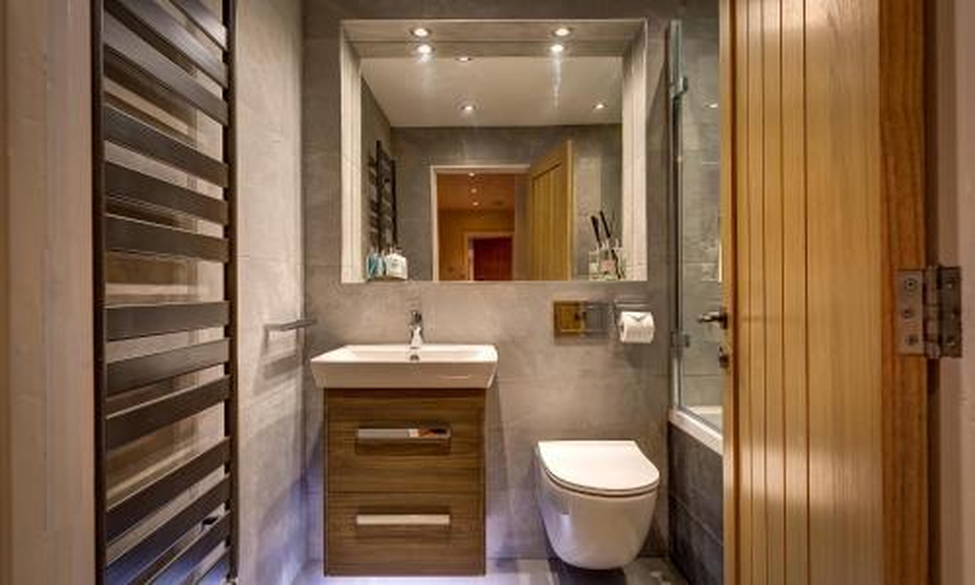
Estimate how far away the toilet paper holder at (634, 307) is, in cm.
225.2
